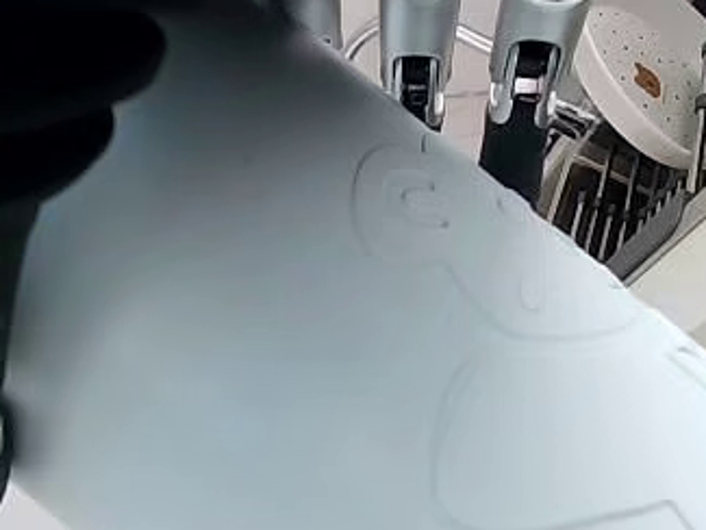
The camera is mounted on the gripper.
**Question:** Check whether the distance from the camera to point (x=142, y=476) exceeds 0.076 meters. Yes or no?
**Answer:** yes

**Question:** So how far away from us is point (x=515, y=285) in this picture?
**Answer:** 0.113 meters

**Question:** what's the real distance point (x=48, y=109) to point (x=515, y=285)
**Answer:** 0.077 meters

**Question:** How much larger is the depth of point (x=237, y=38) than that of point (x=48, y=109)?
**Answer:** 0.045 meters

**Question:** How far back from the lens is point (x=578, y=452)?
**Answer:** 0.106 meters

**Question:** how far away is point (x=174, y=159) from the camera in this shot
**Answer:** 0.102 meters

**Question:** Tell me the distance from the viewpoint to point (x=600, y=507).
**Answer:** 0.104 meters

